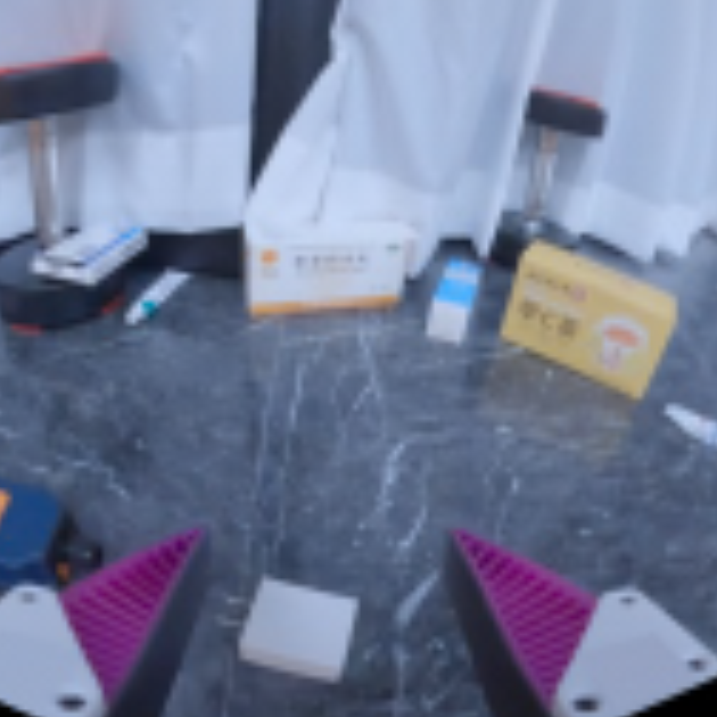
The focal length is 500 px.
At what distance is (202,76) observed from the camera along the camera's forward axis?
0.42 meters

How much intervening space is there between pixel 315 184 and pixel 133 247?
206 mm

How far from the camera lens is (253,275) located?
484 millimetres

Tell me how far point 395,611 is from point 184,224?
0.43 metres

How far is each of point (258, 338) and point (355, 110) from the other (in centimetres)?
26.1

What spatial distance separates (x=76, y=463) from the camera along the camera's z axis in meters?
0.31

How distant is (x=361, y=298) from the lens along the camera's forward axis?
54.0cm

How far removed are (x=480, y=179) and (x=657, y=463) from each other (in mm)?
436

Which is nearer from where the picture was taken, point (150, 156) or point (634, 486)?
point (634, 486)

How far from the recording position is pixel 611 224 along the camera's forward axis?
82.5 centimetres

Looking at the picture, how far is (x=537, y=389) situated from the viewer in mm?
458

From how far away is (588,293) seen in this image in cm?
45.3

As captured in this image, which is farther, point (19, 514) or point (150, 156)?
point (150, 156)

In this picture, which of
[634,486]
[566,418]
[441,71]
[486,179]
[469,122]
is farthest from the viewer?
[486,179]

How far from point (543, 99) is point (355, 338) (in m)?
0.41

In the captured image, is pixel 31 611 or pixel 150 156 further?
pixel 150 156

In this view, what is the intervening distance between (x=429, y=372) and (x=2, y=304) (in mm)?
443

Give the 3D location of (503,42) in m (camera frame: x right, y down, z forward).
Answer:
(0.173, -0.362, 0.473)

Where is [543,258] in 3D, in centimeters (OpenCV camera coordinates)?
(18.9, -10.0, 47.5)

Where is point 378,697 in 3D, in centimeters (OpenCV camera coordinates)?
(1.3, 17.5, 21.3)

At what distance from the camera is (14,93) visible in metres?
0.30

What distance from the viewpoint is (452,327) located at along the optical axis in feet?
1.65

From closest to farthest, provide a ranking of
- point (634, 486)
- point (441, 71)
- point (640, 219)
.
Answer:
point (634, 486), point (441, 71), point (640, 219)
